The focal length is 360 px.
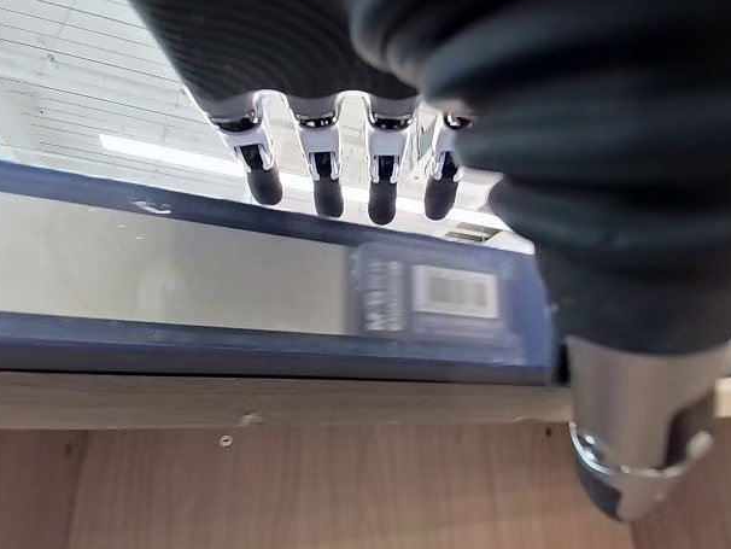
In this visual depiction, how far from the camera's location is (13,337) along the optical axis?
4.16 inches

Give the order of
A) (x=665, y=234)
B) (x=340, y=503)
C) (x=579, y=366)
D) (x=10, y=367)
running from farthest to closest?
1. (x=340, y=503)
2. (x=10, y=367)
3. (x=579, y=366)
4. (x=665, y=234)

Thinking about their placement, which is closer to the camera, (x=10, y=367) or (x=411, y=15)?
(x=411, y=15)

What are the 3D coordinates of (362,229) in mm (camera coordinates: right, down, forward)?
(-1, -16, 130)

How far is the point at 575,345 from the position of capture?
0.208ft

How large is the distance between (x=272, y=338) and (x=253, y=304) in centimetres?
1.3

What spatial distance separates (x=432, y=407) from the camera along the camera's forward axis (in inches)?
5.64

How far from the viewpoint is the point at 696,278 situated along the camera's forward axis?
4.5 centimetres

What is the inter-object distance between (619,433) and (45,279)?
149 millimetres

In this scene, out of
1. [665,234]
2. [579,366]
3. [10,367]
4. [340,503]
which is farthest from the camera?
[340,503]

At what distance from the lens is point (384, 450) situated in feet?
1.257

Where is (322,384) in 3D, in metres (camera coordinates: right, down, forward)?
(-0.016, 0.041, 0.135)

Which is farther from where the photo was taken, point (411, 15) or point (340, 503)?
point (340, 503)

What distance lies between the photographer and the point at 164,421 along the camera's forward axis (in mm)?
151

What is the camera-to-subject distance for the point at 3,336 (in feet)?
0.342

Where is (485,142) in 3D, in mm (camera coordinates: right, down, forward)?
(19, -20, 57)

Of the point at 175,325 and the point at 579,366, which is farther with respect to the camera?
the point at 175,325

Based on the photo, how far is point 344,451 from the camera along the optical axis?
0.371 metres

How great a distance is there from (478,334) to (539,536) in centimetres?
41.8

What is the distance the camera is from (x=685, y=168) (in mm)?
39

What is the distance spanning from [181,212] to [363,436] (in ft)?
1.075

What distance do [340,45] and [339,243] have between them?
64 mm

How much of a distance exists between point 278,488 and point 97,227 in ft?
1.039
